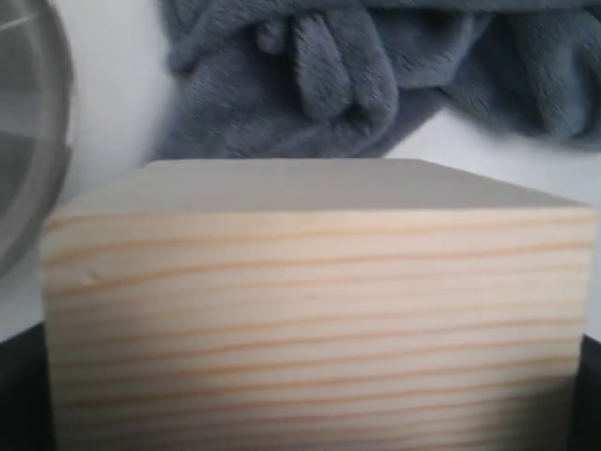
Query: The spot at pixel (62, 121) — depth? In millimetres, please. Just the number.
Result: 257
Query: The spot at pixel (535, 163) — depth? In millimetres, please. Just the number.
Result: 278
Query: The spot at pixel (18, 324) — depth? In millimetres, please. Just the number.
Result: 264
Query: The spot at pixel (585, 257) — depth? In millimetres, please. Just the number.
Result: 63
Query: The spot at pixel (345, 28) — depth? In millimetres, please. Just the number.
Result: 191
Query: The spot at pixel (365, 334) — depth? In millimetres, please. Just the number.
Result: 60
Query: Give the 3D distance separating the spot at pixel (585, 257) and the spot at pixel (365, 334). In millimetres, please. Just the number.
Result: 32
